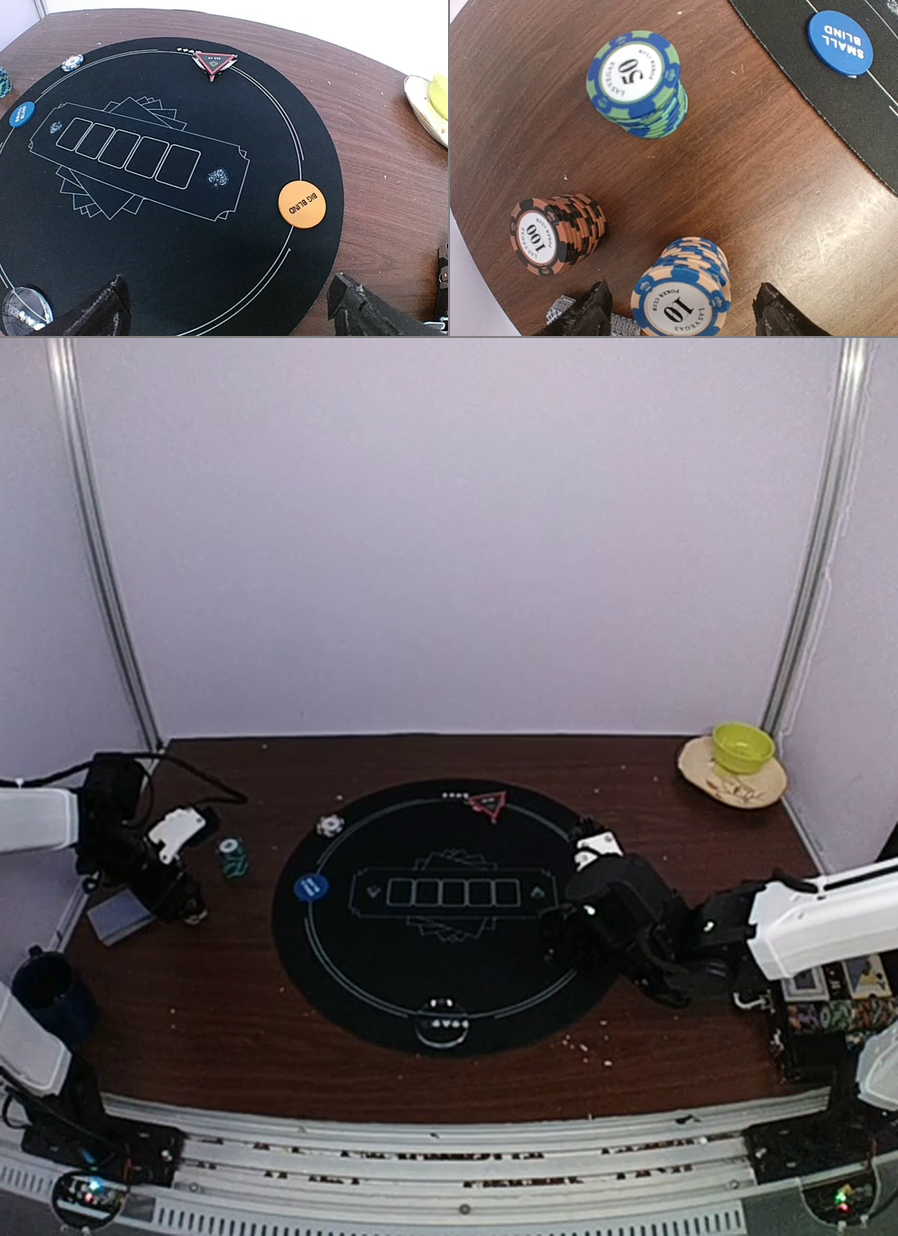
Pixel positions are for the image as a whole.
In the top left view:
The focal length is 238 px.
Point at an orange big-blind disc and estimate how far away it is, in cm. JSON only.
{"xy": [302, 204], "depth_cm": 21.8}
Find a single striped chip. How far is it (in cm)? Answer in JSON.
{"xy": [72, 63], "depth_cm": 31.0}
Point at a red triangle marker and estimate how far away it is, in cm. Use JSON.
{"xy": [214, 63], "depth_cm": 31.4}
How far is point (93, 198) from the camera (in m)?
0.21
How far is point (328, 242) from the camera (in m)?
0.20
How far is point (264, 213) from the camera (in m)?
0.21
